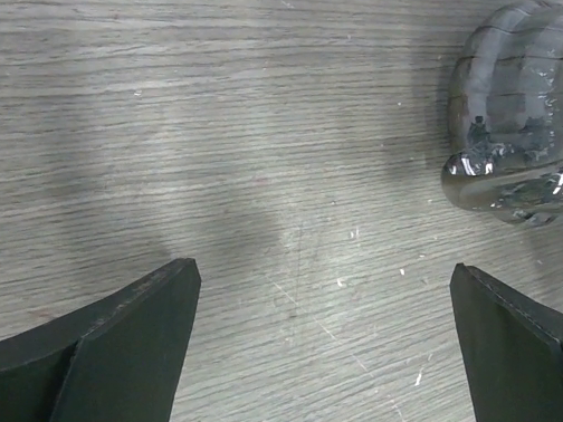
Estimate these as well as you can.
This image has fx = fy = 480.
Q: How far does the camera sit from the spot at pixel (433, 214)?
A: The depth is 0.230 metres.
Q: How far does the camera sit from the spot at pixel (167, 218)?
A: The depth is 0.180 metres.
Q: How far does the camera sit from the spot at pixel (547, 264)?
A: The depth is 0.268 metres.
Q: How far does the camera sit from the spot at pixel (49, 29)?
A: The depth is 0.161 metres.
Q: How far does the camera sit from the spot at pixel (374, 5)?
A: The depth is 0.207 metres.
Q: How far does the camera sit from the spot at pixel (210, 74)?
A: The depth is 0.182 metres.
